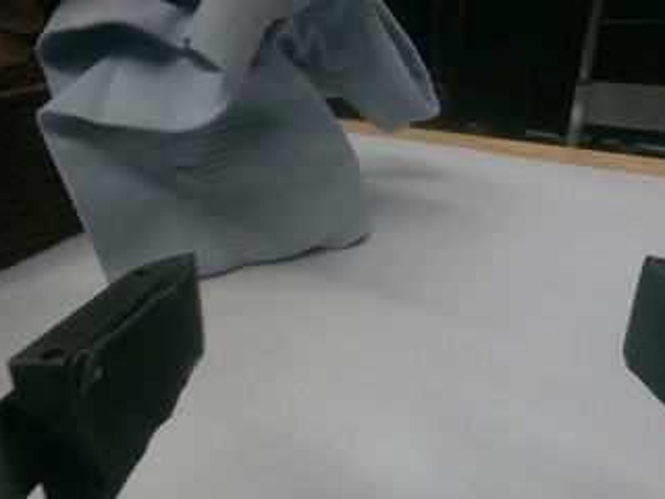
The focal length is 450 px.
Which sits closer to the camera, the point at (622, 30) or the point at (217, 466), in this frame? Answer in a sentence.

Of the point at (622, 30) and the point at (217, 466), nearest the camera position is the point at (217, 466).

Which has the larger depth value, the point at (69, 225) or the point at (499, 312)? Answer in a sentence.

Of the two, the point at (69, 225) and the point at (499, 312), the farther is the point at (69, 225).

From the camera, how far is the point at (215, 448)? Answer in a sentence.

Measured from the camera, the point at (215, 448) is 8.3 in away.

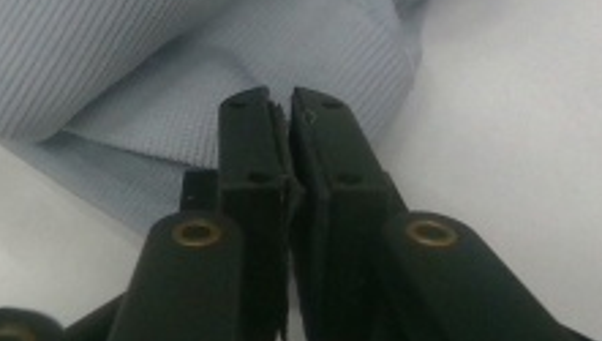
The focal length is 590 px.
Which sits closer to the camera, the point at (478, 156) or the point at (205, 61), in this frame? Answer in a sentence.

Of the point at (478, 156) and the point at (205, 61), nearest the camera position is the point at (205, 61).

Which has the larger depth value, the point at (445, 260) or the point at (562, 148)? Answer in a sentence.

Of the two, the point at (445, 260) and the point at (562, 148), the farther is the point at (562, 148).

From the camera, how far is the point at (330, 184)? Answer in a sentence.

Measured from the camera, the point at (330, 184) is 3.0 in away.

